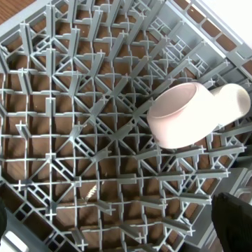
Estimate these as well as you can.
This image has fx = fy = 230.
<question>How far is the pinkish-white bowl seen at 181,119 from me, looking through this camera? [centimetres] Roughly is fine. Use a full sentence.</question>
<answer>Relative to the camera, the pinkish-white bowl seen at 181,119 sits at a depth of 33 cm.</answer>
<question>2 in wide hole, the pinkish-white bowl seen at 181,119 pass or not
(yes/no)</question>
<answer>no</answer>
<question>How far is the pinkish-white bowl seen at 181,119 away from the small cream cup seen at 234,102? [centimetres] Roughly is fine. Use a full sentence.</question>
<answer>The distance separating the pinkish-white bowl seen at 181,119 and the small cream cup seen at 234,102 is roughly 10 cm.</answer>
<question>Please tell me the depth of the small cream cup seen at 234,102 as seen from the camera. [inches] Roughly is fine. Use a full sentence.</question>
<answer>Along the camera's viewing axis, the small cream cup seen at 234,102 is 14 in out.</answer>
